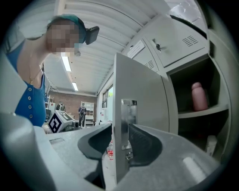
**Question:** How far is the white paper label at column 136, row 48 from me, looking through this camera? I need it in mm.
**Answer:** 433

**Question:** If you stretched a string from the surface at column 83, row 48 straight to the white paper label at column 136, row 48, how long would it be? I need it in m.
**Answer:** 1.753

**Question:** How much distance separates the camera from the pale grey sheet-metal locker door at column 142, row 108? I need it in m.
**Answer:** 0.134

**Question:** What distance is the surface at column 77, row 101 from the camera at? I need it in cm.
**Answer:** 398.4

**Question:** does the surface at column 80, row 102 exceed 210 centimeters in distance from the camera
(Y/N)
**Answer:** Y.

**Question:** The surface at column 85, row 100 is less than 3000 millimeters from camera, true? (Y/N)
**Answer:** N.

